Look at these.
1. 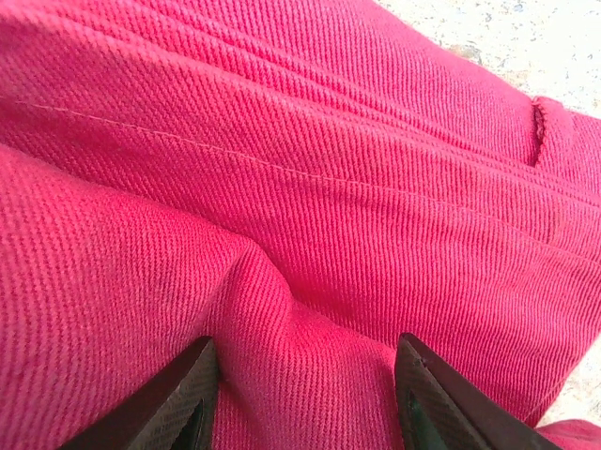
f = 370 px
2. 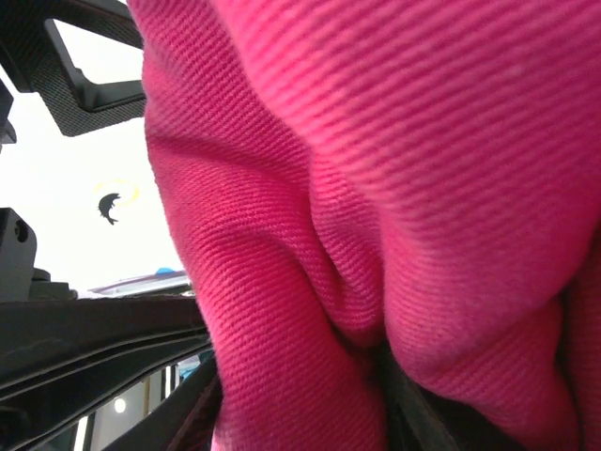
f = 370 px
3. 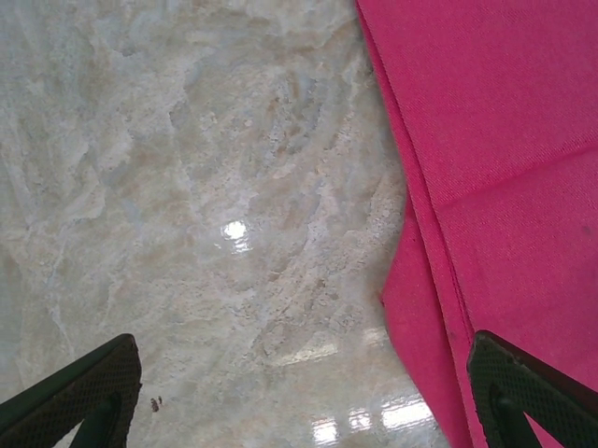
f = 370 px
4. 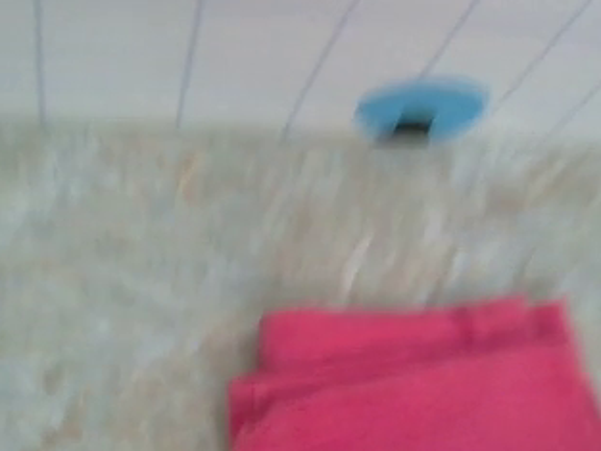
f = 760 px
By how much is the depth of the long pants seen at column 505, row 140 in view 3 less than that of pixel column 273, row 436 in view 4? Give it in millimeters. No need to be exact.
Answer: 135
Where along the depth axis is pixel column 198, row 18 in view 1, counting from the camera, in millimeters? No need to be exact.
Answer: 84
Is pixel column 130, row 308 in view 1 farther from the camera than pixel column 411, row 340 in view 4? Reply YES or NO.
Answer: NO.
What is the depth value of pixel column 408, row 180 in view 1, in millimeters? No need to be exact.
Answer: 98
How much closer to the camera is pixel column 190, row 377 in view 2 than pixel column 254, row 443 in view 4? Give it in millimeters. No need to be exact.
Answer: 301
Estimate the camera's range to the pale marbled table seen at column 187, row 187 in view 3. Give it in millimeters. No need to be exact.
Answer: 274
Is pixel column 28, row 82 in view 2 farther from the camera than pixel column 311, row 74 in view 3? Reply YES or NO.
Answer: NO.
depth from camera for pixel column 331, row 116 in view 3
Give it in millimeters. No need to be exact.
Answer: 262
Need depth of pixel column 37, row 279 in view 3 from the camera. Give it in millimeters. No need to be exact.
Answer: 289
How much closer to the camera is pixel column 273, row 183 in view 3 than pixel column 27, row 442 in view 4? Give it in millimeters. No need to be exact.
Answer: 89
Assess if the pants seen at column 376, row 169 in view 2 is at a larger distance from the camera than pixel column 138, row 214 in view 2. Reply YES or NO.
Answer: NO.
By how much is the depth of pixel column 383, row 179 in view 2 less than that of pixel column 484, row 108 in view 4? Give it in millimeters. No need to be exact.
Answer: 446
